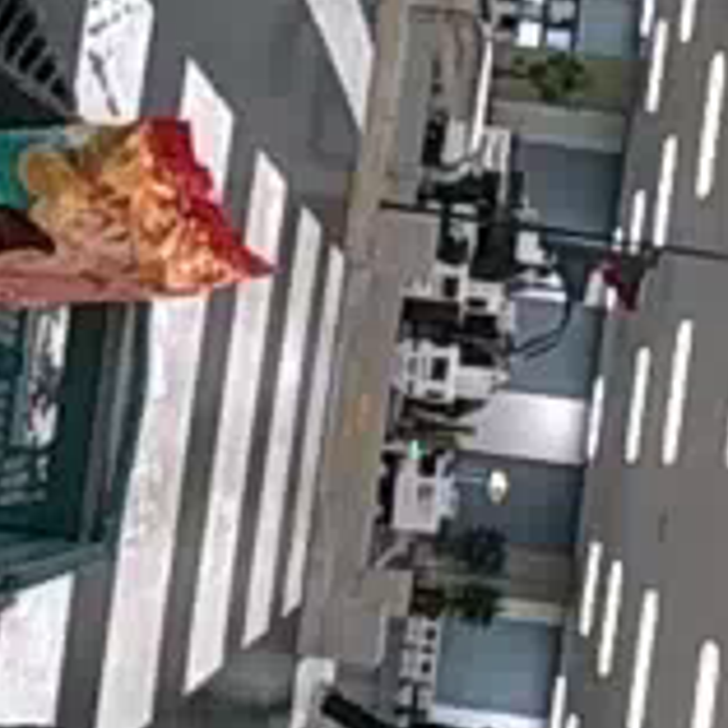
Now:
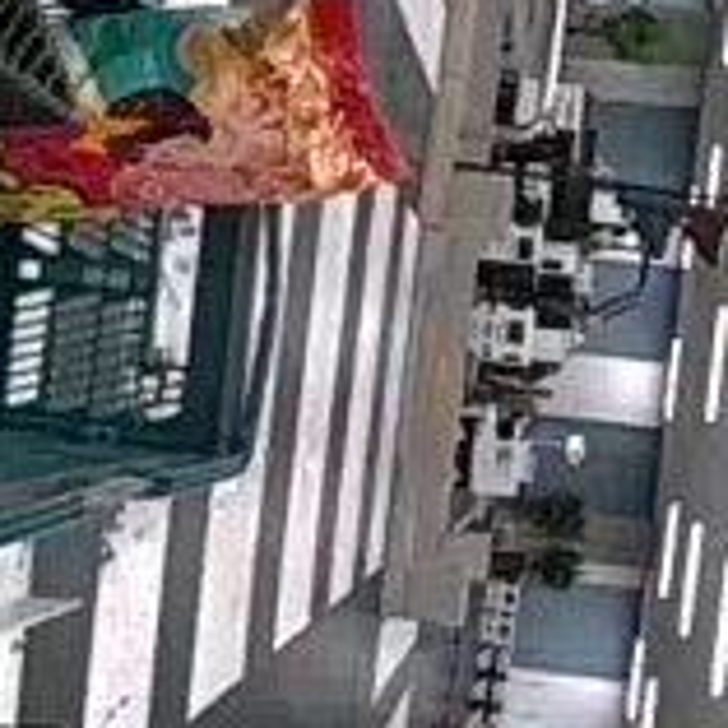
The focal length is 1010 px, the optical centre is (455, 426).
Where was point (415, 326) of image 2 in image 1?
[336, 366]
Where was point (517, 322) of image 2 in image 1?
[441, 359]
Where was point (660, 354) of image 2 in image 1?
[584, 392]
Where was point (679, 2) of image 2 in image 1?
[605, 49]
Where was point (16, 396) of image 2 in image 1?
out of view
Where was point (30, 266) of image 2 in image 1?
out of view
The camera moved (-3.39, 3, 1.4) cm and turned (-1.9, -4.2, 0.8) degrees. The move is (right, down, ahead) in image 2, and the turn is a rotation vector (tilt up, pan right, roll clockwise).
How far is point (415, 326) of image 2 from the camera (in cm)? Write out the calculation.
Same point in image 1: (336, 366)
Lens distortion: small
With the camera's turn undone = (336, 366) rotated by (1.9, 4.2, -0.8) degrees = (409, 334)
Parallax in y = 334 - 326 = 8 px, too small to triangulate
Depth by eye: about 668.2 cm
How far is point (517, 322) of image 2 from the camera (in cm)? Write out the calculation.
Same point in image 1: (441, 359)
Lens distortion: small
With the camera's turn undone = (441, 359) rotated by (1.9, 4.2, -0.8) degrees = (514, 325)
Parallax in x = 514 - 517 = -3 px, too small to triangulate
Depth by eye: about 943.5 cm
